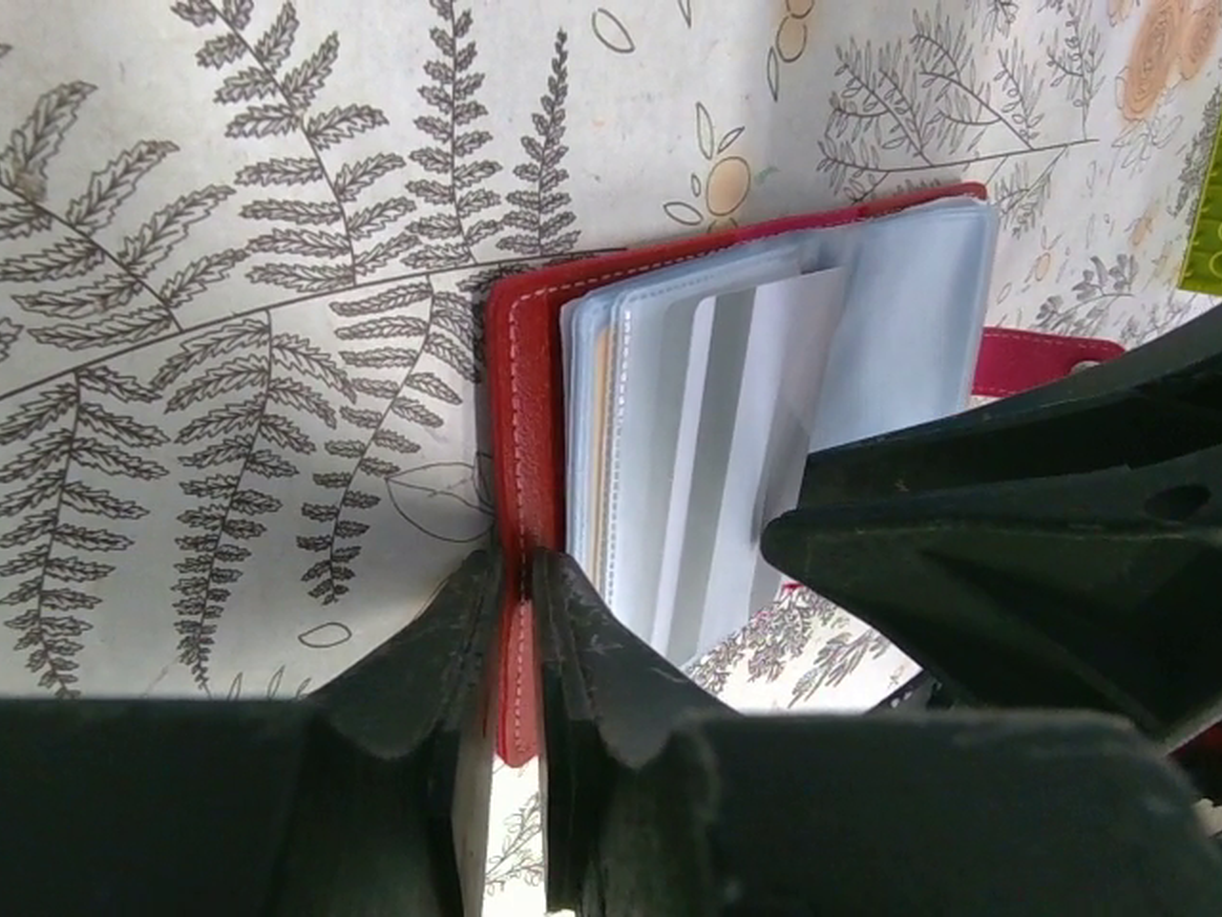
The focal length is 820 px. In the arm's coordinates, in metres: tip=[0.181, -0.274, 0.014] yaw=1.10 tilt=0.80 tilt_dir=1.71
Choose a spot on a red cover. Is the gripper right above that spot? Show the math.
Red cover: pixel (1026, 358)
Where the gripper would land: (500, 557)
Gap right in the image ≈ 0.182 m
Gap up in the image ≈ 0.006 m
Image right, in the arm's axes = (cos(yaw), sin(yaw)) = (cos(1.10), sin(1.10)) = (0.454, 0.891)
Image up, in the arm's axes = (-sin(yaw), cos(yaw)) = (-0.891, 0.454)
Move = gap right × image right + gap up × image up = 0.182 × (0.454, 0.891) + 0.006 × (-0.891, 0.454) = (0.077, 0.165) m
New position = tip + move = (0.181, -0.274) + (0.077, 0.165) = (0.258, -0.109) m
Length of the move = √(0.077² + 0.165²) = 0.182 m
Lined up (within 0.02 m)? 0.182 ≥ 0.02, so no
